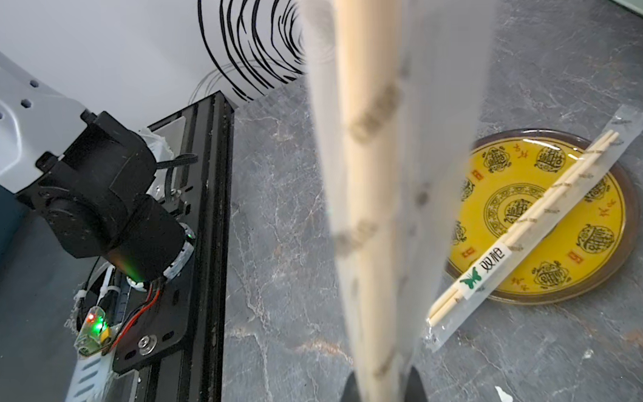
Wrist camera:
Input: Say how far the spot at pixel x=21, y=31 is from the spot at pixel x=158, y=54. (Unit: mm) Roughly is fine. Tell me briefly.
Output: About 162mm apart.
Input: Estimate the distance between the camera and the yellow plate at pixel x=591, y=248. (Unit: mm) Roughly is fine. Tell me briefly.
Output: The depth is 255mm.
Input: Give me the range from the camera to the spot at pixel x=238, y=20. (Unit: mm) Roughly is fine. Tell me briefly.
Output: Roughly 606mm.
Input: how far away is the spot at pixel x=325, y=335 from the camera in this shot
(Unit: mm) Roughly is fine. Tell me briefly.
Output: I'd estimate 318mm.
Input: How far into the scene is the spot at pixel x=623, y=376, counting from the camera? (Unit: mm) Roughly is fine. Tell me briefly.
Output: I'd say 214mm.
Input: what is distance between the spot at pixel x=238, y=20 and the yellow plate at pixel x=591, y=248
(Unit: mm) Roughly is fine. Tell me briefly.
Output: ~542mm
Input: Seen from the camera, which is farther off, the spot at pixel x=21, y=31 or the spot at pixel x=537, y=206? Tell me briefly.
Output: The spot at pixel x=21, y=31 is more distant.
